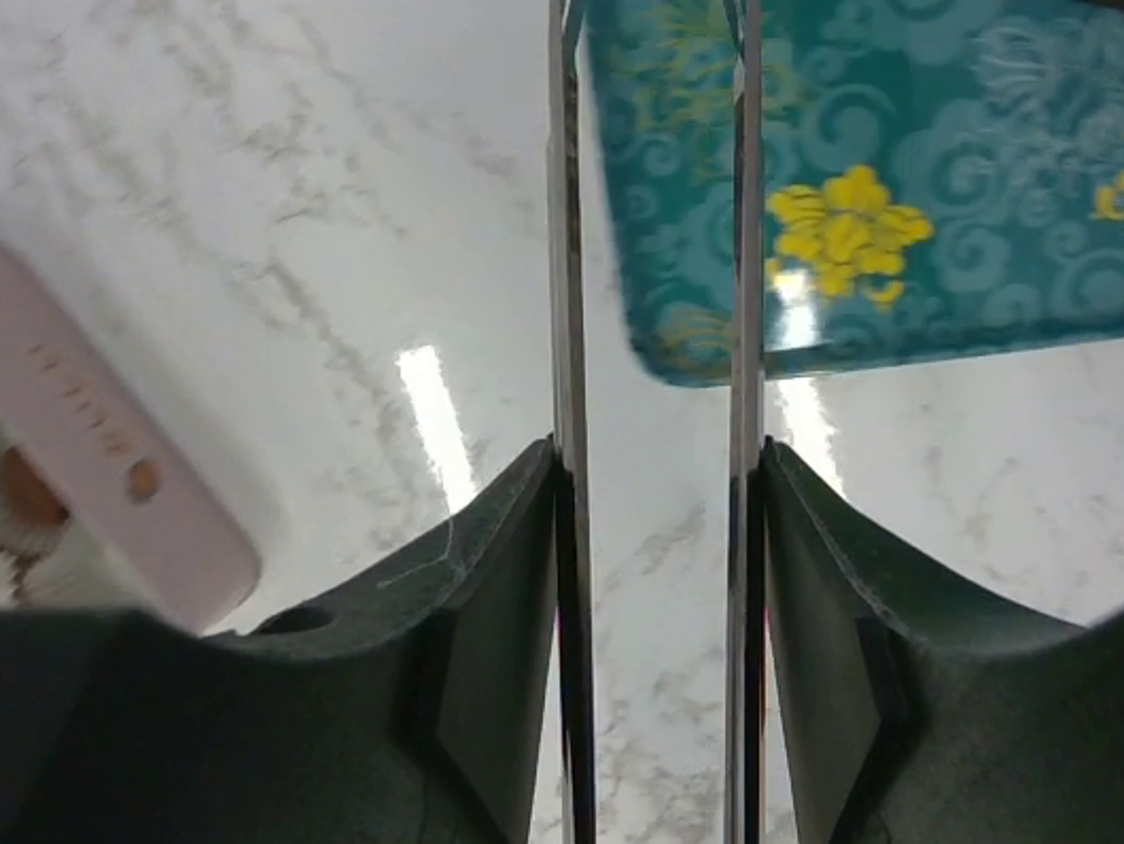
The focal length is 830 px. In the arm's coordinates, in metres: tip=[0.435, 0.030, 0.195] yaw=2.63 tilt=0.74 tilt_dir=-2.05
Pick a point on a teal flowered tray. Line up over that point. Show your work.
Teal flowered tray: at (1014, 164)
Where the gripper would land: (671, 340)
Gap right in the picture ≈ 0.130 m
Gap up in the picture ≈ 0.067 m
Picture right, in the arm's axes = (cos(yaw), sin(yaw)) = (cos(2.63), sin(2.63)) = (-0.872, 0.490)
Picture up, in the arm's axes = (-sin(yaw), cos(yaw)) = (-0.490, -0.872)
Move = gap right · picture right + gap up · picture up = 0.130 · (-0.872, 0.490) + 0.067 · (-0.490, -0.872) = (-0.146, 0.005) m
New position = tip + move = (0.435, 0.030) + (-0.146, 0.005) = (0.289, 0.035) m
Distance to move = √((-0.146)² + 0.005²) = 0.146 m
Lined up already (within 0.02 m)? 0.146 ≥ 0.02, so no
